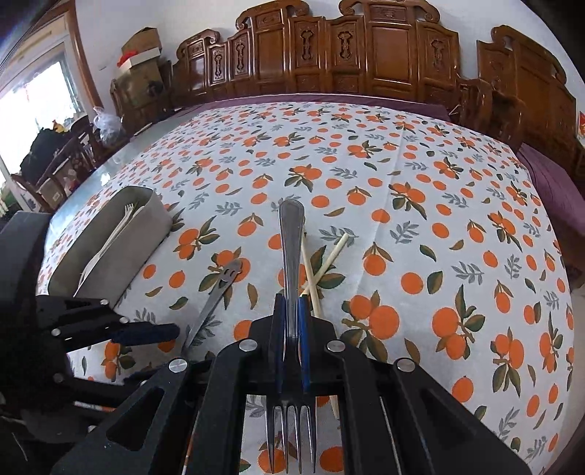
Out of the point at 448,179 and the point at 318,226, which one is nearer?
the point at 318,226

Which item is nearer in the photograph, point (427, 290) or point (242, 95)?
point (427, 290)

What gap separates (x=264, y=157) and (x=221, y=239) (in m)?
0.177

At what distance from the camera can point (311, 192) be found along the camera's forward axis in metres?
0.266

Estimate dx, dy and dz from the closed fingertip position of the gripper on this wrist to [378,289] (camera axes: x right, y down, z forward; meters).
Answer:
(0.071, -0.001, 0.045)

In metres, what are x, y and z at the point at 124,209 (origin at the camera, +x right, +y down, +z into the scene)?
(-0.269, -0.060, 0.286)

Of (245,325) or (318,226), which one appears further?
(318,226)

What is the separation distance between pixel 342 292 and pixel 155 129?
3.233ft

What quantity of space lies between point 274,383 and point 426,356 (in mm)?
130

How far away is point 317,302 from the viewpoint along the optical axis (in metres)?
0.174

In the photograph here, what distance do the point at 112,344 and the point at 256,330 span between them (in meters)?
0.208

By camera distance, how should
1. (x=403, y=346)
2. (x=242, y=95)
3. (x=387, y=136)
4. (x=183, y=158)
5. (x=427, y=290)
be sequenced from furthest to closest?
1. (x=242, y=95)
2. (x=183, y=158)
3. (x=387, y=136)
4. (x=427, y=290)
5. (x=403, y=346)

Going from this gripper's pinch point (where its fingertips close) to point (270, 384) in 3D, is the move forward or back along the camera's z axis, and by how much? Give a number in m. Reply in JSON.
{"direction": "back", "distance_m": 0.064}

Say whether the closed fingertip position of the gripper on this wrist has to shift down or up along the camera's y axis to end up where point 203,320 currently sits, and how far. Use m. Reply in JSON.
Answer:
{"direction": "down", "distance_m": 0.029}

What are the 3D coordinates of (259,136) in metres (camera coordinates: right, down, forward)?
(-0.063, -0.220, 0.410)

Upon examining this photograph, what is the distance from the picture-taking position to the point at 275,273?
0.659 feet

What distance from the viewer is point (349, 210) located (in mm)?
237

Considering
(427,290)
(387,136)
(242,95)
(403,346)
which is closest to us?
(403,346)

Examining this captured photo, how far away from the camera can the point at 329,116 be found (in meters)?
0.441

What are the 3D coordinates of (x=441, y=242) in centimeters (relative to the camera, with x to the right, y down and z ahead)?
(15.1, -0.5, 19.2)

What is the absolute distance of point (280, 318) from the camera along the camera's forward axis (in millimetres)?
100

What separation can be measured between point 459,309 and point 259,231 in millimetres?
210

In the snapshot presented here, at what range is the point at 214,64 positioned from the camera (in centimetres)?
118.7

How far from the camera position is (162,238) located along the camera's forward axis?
255 mm

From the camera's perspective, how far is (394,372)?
0.063 metres

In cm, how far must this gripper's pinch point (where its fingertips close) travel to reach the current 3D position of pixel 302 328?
3.8

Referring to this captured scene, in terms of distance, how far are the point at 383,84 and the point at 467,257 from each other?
1099 millimetres
